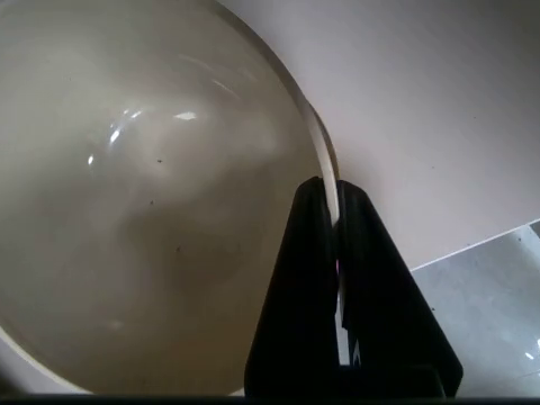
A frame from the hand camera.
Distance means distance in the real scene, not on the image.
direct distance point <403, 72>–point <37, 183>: 7.9 in
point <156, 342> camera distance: 7.1 in
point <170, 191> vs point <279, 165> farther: point <170, 191>
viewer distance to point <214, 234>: 7.8 in
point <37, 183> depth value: 7.4 in
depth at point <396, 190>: 8.1 in
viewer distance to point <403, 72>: 8.2 in
